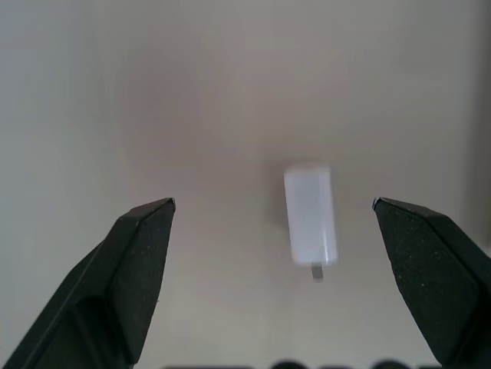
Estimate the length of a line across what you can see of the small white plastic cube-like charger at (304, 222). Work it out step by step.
Physical size ≈ 2.1 cm
Opposite edges: (289, 224), (334, 220)
Apparent size = √((334 − 289)² + (224 − 220)²) = 45 px
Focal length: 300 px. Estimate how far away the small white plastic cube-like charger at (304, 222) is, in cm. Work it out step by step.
Distance from the camera = focal length × physical size ÷ apparent size = 300 × 2.1 ÷ 45 = 14.0 cm
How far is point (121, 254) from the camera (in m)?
0.064
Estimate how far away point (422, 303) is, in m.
0.076
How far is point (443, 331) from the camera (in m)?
0.068
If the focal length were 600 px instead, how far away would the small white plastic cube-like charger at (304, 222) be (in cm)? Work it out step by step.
Distance from the camera = focal length × physical size ÷ apparent size = 600 × 2.1 ÷ 45 = 28.0 cm
